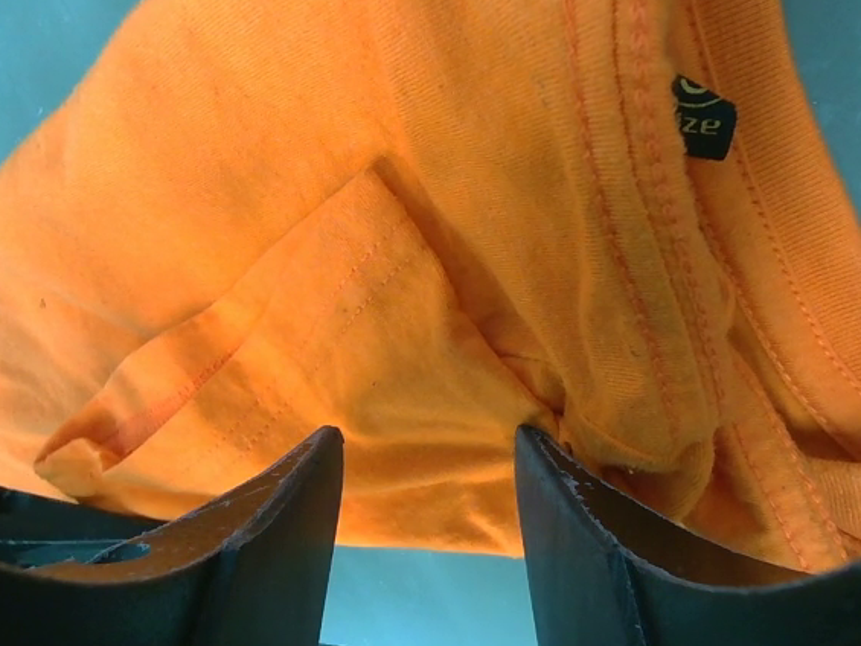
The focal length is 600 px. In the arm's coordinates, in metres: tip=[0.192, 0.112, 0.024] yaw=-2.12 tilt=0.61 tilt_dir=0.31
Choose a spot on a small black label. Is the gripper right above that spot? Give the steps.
Small black label: pixel (706, 116)
Where the gripper would land: (428, 437)
Offset right in the image: about 0.049 m
Offset up in the image: about 0.077 m
Image right, in the arm's axes = (cos(yaw), sin(yaw)) = (cos(-2.12), sin(-2.12)) = (-0.522, -0.853)
Image up, in the arm's axes = (-sin(yaw), cos(yaw)) = (0.853, -0.522)
Move = offset right * image right + offset up * image up = 0.049 * (-0.522, -0.853) + 0.077 * (0.853, -0.522) = (0.040, -0.082) m
Target = tip + move = (0.192, 0.112) + (0.040, -0.082) = (0.232, 0.030) m
Length of the move = sqrt(0.040^2 + (-0.082)^2) = 0.091 m
Lined up (within 0.02 m)? 0.091 >= 0.02, so no
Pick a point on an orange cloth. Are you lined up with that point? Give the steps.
Orange cloth: pixel (410, 218)
Where the gripper would land: (428, 437)
Offset right in the image: about -0.003 m
Offset up in the image: about 0.055 m
Image right, in the arm's axes = (cos(yaw), sin(yaw)) = (cos(-2.12), sin(-2.12)) = (-0.522, -0.853)
Image up, in the arm's axes = (-sin(yaw), cos(yaw)) = (0.853, -0.522)
Move = offset right * image right + offset up * image up = -0.003 * (-0.522, -0.853) + 0.055 * (0.853, -0.522) = (0.048, -0.026) m
Target = tip + move = (0.192, 0.112) + (0.048, -0.026) = (0.240, 0.086) m
Length of the move = sqrt(0.048^2 + (-0.026)^2) = 0.055 m
Lined up (within 0.02 m)? 0.055 >= 0.02, so no
